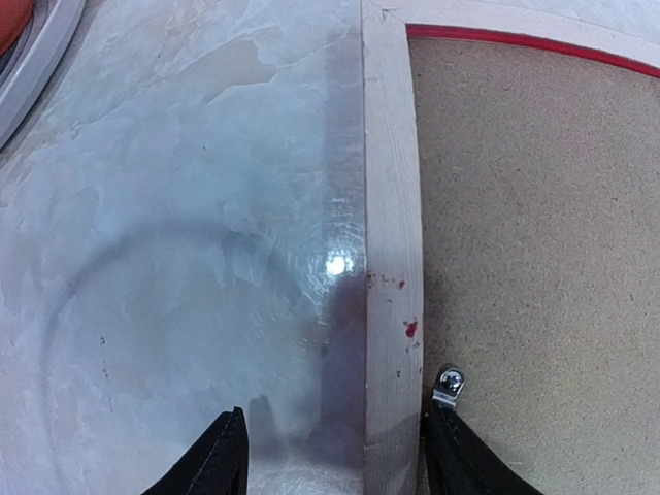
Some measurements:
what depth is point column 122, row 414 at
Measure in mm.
116 millimetres
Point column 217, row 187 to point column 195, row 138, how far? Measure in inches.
1 inch
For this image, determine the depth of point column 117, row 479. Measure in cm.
11 centimetres
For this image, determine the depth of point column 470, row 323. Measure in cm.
10 centimetres
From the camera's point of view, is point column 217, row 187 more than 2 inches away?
yes
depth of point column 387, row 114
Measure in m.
0.11 metres
